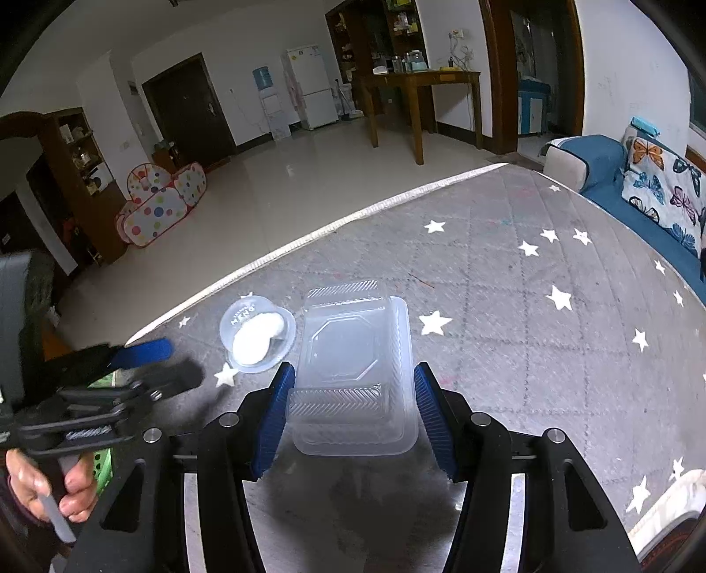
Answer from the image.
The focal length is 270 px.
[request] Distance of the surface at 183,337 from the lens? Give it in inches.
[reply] Around 10.0 inches.
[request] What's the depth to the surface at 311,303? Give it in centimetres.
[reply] The depth is 14.2 centimetres.
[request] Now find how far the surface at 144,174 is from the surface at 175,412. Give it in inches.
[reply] Just about 155.3 inches.
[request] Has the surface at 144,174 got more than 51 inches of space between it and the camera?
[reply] Yes
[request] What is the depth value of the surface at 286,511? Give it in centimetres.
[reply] Maybe 13.2 centimetres.
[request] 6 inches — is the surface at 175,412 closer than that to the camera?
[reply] No
